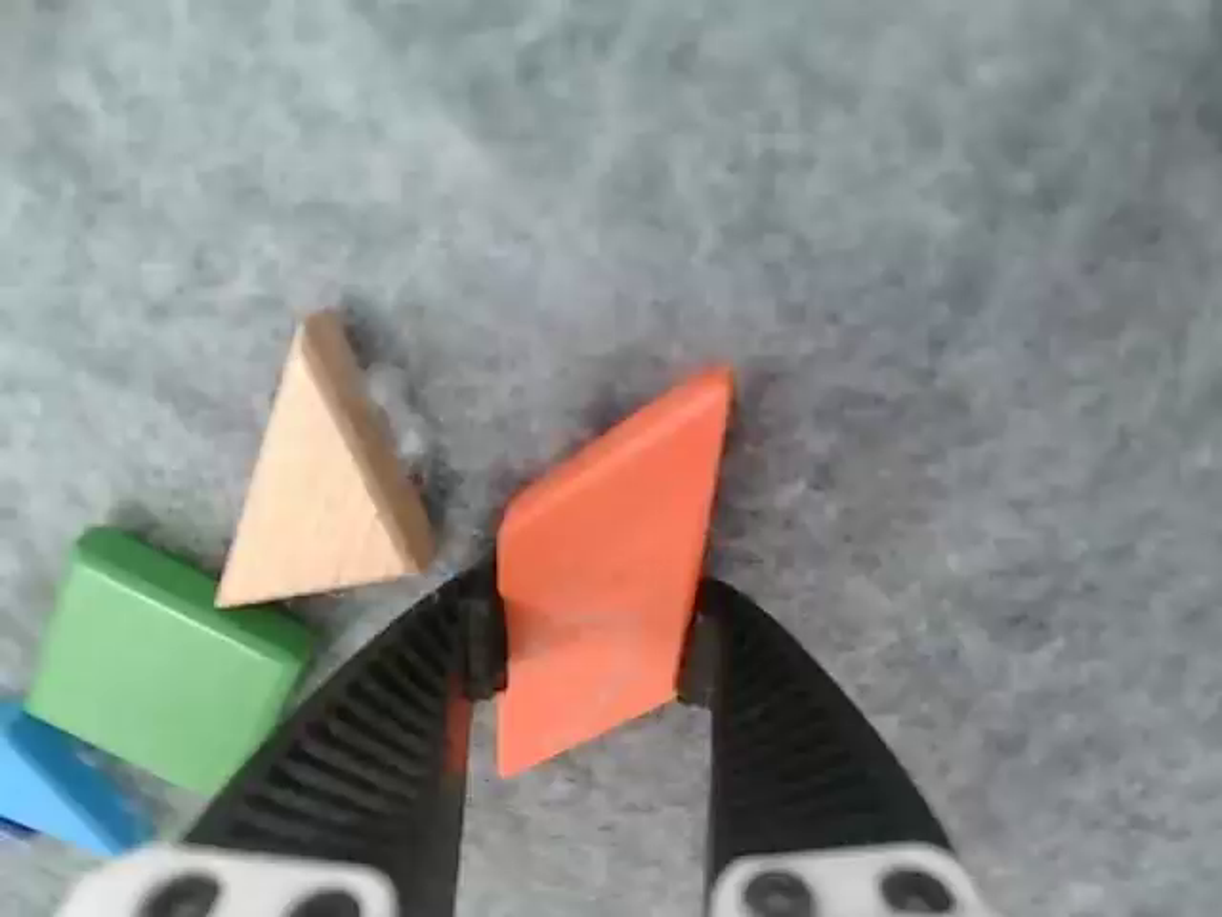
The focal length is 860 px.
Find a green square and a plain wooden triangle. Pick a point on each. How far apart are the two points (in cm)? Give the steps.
Green square: at (159, 660), depth ≈ 13.1 cm
Plain wooden triangle: at (327, 480), depth ≈ 11.4 cm
Offset in the image plane ≈ 4.1 cm
Depth offset = 13.1 − 11.4 = 1.7 cm
Total distance = √(offset in the image plane² + depth offset²) = √(4.1² + 1.7²) = 4.4 cm
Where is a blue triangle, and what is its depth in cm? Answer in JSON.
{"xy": [56, 791], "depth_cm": 14.6}
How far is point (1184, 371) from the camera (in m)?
0.10
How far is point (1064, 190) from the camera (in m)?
0.09
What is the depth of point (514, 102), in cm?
9.4
